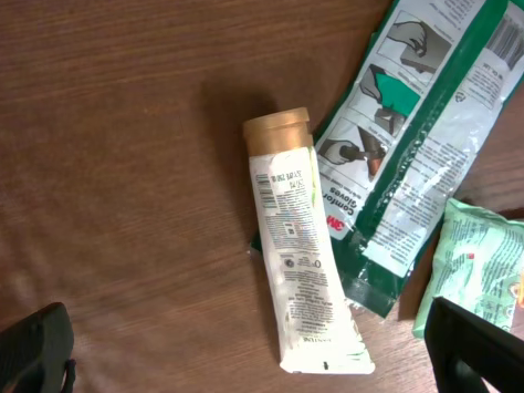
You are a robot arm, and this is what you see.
Cropping slivers off the image's upper edge, which object is lost sooner, the green packet at (484, 241) or the barcode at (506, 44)?
Answer: the barcode
Which side of the barcode do I nudge, left or right, so it ends up closer to the middle of the image?
Answer: right
Scrolling through this picture from its lower end, which of the green packet at (484, 241) or the barcode do you come across first?
Answer: the green packet
Trimming one side off the image so that the barcode is cut out, which side goes, the right or left?
Answer: right
